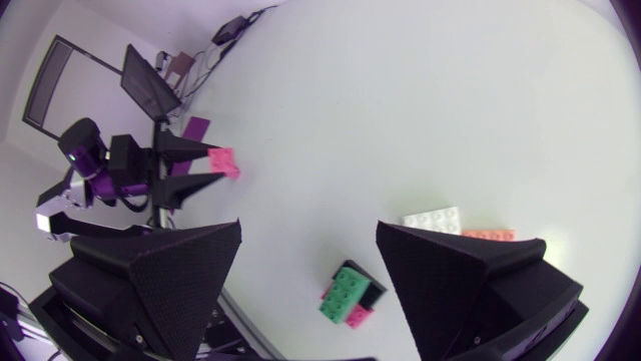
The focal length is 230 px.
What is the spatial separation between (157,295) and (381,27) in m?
0.497

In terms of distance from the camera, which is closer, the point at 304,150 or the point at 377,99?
the point at 377,99

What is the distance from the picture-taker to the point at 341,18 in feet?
1.541

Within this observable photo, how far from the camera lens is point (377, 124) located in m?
0.319

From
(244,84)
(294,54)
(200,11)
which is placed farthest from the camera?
(200,11)

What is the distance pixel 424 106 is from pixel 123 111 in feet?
9.214

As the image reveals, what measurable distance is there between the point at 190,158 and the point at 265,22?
74.4 centimetres

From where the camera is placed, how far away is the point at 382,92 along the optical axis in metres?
0.331

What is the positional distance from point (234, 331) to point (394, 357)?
0.250 m

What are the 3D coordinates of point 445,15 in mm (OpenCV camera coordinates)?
(248, -285, 299)

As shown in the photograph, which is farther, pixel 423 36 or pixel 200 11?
pixel 200 11

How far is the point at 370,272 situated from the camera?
254mm

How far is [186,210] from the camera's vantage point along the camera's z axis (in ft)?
1.962

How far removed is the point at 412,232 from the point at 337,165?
0.254m

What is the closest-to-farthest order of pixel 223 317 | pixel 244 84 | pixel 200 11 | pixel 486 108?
1. pixel 486 108
2. pixel 223 317
3. pixel 244 84
4. pixel 200 11

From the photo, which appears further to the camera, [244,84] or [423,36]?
[244,84]

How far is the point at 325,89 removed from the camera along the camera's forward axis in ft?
1.342

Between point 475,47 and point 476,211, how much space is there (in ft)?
0.827

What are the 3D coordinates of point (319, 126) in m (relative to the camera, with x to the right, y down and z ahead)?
(0.013, -0.071, 0.383)

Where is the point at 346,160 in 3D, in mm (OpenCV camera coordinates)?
(49, -11, 330)

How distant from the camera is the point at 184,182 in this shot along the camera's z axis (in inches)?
9.39

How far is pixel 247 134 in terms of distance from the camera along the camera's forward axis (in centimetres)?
51.3

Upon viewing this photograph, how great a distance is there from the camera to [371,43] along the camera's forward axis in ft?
1.252
